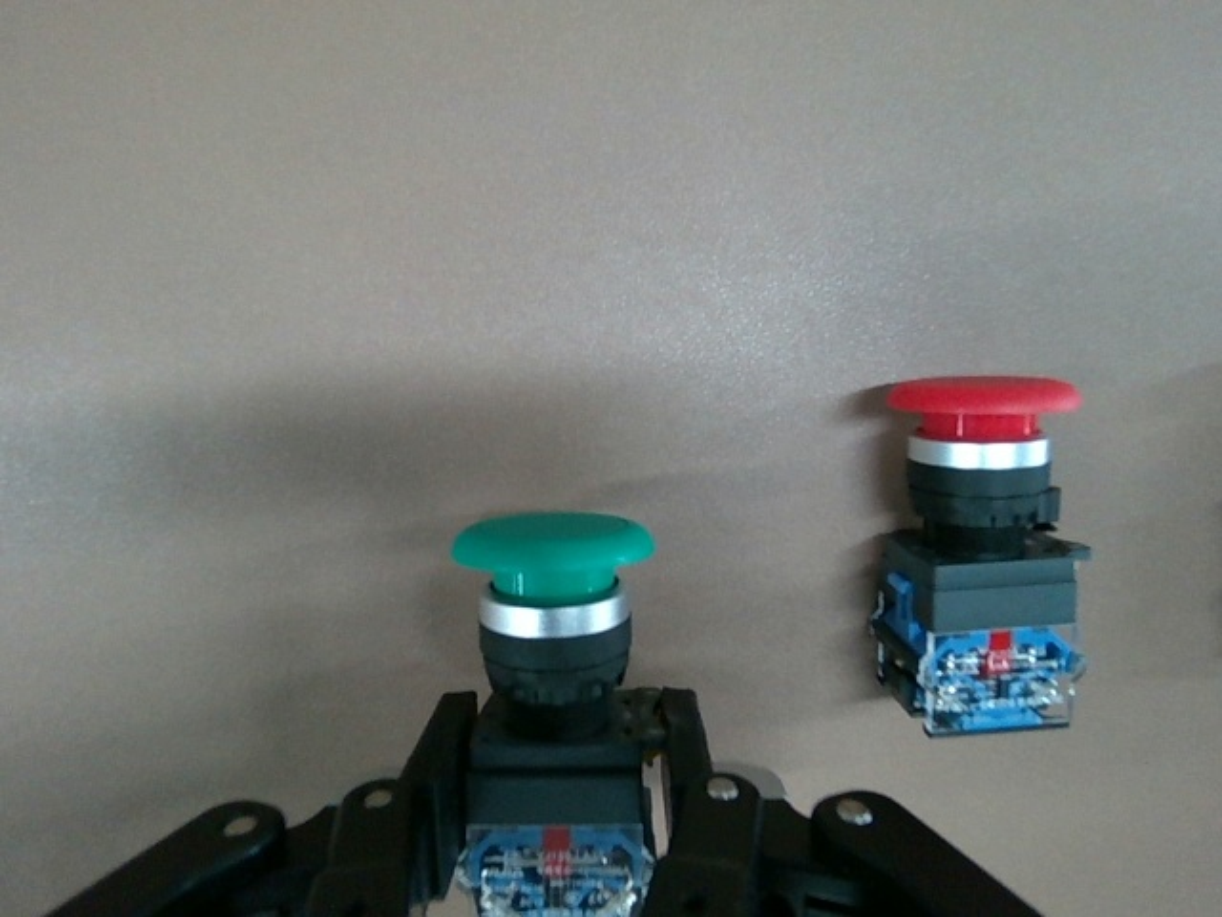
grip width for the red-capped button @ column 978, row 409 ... 1.4 cm
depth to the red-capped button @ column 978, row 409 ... 14.9 cm
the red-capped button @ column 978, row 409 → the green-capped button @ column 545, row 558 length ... 9.2 cm
